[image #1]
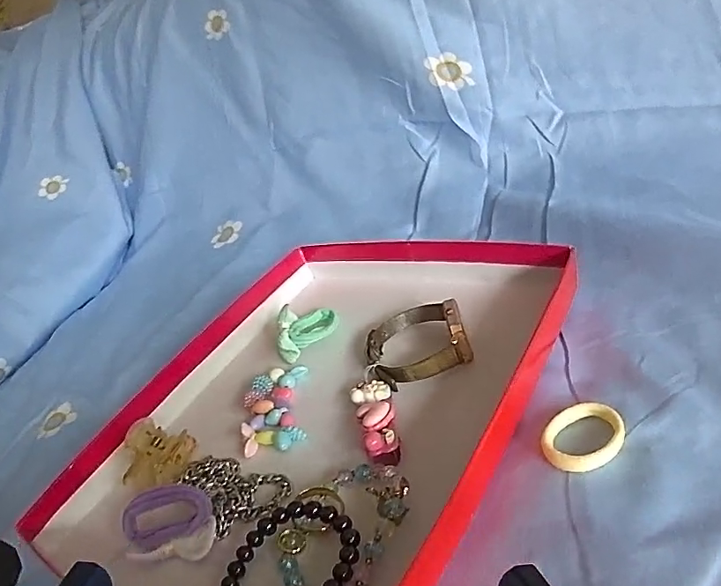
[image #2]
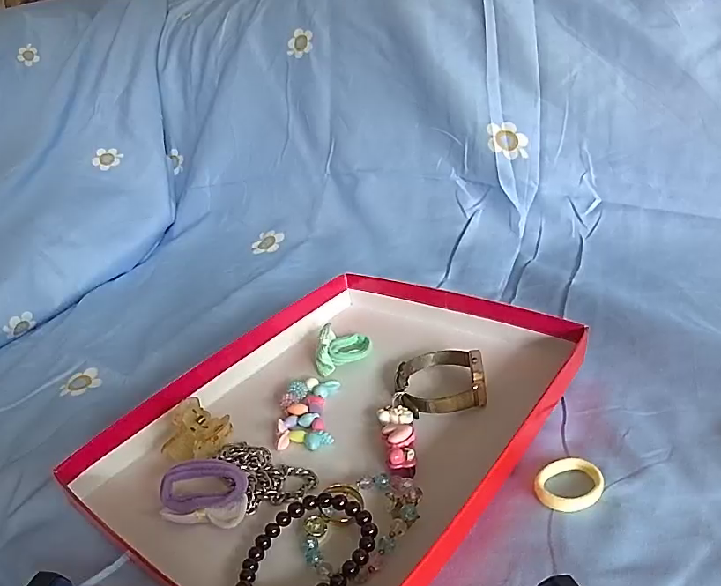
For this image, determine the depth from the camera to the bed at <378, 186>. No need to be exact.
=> 64 centimeters
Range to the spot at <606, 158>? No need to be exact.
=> 53 centimeters
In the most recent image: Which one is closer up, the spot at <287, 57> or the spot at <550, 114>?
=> the spot at <550, 114>
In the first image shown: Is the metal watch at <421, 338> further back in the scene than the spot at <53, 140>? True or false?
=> false
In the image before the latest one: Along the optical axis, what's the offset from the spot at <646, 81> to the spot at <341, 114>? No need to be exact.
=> 15 centimeters
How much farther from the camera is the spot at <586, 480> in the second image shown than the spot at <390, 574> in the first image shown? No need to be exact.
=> 7 centimeters
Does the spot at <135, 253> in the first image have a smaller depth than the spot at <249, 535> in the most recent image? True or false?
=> false
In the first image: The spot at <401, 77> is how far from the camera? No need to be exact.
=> 54 centimeters
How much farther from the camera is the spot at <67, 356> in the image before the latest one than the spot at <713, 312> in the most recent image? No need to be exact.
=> 18 centimeters
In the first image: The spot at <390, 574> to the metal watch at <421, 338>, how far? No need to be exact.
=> 15 centimeters
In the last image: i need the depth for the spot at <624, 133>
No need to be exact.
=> 52 centimeters
